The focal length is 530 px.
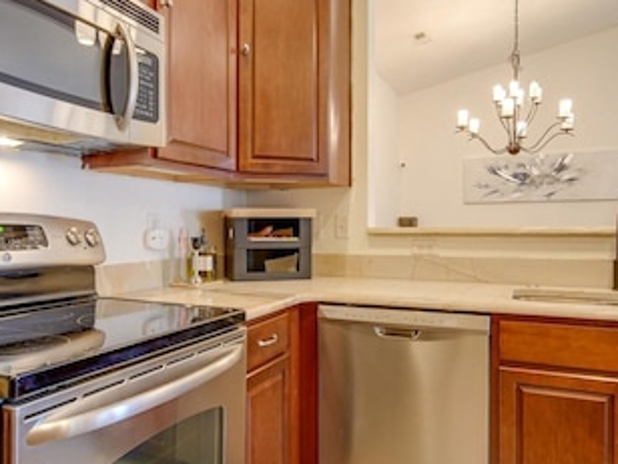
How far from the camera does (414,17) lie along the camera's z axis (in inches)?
170

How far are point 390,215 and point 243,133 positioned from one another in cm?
377

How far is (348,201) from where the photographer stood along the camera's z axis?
2556mm

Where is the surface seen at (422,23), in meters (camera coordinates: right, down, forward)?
(0.92, -1.74, 4.46)

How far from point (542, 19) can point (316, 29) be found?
3534 millimetres

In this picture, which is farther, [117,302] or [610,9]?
[610,9]

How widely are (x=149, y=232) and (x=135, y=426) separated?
1.09 meters

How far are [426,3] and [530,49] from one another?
227 cm

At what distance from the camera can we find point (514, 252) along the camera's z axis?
2273 mm

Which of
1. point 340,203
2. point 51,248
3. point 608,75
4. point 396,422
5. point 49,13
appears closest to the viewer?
point 49,13

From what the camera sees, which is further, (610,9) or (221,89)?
(610,9)

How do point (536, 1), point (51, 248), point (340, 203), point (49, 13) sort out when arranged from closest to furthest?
point (49, 13), point (51, 248), point (340, 203), point (536, 1)

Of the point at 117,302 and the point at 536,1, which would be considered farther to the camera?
the point at 536,1

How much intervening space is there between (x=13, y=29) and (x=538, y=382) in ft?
5.68

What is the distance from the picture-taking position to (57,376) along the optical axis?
868 mm

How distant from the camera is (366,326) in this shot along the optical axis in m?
1.88

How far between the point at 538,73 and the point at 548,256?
4412 mm

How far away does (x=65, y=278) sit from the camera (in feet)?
5.18

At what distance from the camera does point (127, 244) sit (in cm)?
193

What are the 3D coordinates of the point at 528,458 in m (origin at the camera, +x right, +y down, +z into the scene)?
(0.69, 0.72, 1.70)

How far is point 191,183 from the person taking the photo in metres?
2.27

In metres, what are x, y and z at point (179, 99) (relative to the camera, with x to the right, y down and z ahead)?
(-0.44, -0.44, 1.74)

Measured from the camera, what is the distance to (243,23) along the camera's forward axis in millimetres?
2101
